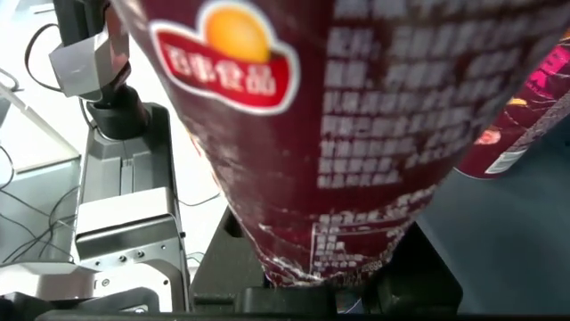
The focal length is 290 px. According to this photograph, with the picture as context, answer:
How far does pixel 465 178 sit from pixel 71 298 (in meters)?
0.48

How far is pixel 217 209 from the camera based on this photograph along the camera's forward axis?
124.2 centimetres

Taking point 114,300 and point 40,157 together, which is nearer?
point 114,300

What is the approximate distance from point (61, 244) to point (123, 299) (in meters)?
1.30

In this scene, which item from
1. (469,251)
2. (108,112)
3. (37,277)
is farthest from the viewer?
(108,112)

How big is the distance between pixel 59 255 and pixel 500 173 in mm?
1692

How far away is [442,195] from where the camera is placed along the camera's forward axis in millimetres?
278

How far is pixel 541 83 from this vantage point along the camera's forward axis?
0.676 feet

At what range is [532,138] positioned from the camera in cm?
24.0

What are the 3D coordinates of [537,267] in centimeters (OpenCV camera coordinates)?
(20.6, 8.7, 23.5)

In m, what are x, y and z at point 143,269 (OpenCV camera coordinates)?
(-0.198, 0.154, 0.410)

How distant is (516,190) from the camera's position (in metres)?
0.28

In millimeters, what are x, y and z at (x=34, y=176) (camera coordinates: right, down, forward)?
(-1252, 77, 1448)

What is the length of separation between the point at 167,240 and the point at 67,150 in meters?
1.57

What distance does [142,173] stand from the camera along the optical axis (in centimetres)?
49.0

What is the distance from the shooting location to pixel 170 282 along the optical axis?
40.3cm

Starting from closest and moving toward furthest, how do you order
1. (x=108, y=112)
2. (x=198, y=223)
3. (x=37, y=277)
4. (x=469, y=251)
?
(x=469, y=251)
(x=37, y=277)
(x=108, y=112)
(x=198, y=223)

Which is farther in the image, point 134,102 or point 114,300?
point 134,102

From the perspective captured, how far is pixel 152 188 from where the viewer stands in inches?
18.65

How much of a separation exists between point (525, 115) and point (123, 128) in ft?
1.78

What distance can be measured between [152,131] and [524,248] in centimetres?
55.1

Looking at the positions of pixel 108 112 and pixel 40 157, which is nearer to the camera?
pixel 108 112

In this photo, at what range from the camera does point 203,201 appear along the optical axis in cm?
127.2
